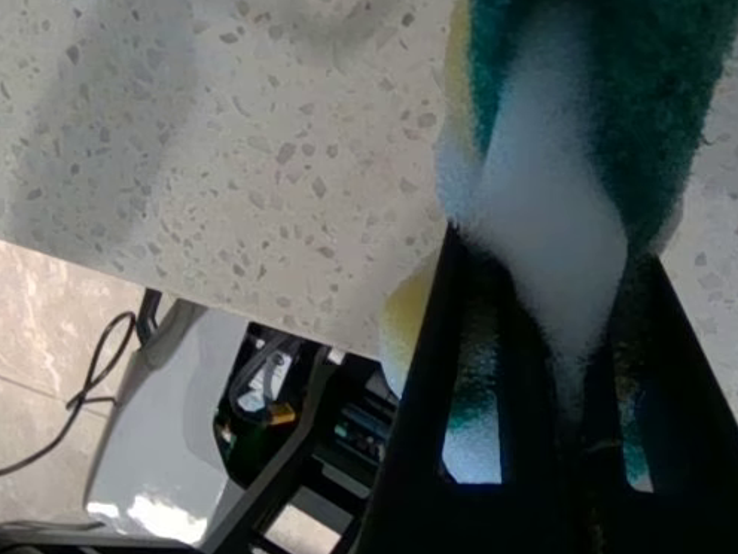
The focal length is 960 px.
[request] Which is at less depth: the surface at 170,155 or the surface at 518,110? Use a full sentence.
[reply] Looking at the surface at 170,155 and the surface at 518,110, what sits nearer the lens is the surface at 518,110.
[request] what is distance of the surface at 515,36 to the camera
Answer in centimeters. Use a full sentence.
[reply] From the lens, the surface at 515,36 is about 9.4 centimetres away.
[request] The surface at 563,325 vs the surface at 314,501: is the first one nearer the camera? Reply YES or NO.
[reply] YES
